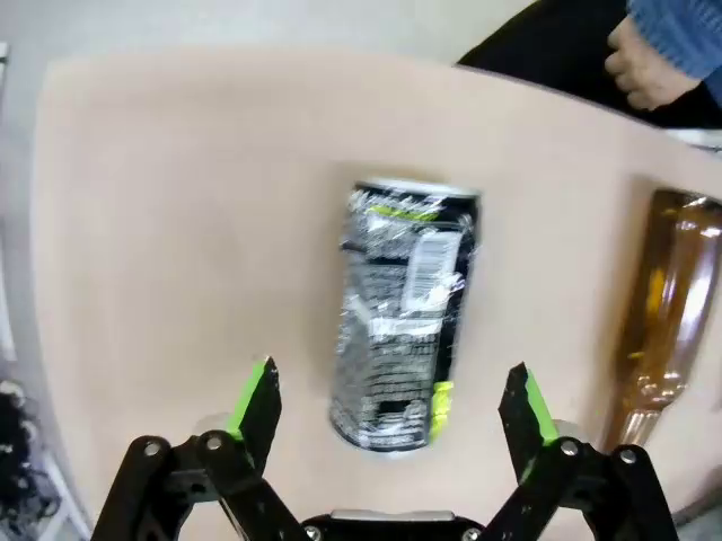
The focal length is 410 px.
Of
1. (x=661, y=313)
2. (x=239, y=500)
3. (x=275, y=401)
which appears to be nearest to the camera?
(x=239, y=500)

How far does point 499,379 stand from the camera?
0.701 ft

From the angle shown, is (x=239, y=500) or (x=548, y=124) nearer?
(x=239, y=500)

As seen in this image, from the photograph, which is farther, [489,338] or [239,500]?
[489,338]

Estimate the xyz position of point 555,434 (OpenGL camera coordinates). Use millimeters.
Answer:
(52, -40, -102)

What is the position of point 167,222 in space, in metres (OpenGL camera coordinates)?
(-0.093, 0.032, -0.171)

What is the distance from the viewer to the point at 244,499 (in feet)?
0.259

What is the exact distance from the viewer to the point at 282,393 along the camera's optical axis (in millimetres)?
195

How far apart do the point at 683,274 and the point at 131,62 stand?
0.320 metres

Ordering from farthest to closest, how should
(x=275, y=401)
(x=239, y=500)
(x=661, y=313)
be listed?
(x=661, y=313) > (x=275, y=401) > (x=239, y=500)

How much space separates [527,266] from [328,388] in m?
0.119

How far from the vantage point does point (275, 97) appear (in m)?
0.168

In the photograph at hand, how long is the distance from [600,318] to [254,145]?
21.1 cm

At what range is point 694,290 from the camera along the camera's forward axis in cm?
19.1

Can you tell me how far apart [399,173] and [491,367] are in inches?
4.37

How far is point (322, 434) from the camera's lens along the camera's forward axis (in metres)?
0.203

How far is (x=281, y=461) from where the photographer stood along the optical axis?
20.4 cm

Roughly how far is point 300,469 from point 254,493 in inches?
5.33

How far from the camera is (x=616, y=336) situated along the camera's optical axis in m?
0.222

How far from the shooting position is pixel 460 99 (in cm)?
17.8

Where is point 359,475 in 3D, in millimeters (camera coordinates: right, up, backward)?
(-5, -102, -211)

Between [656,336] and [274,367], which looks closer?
[274,367]

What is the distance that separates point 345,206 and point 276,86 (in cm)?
6.5
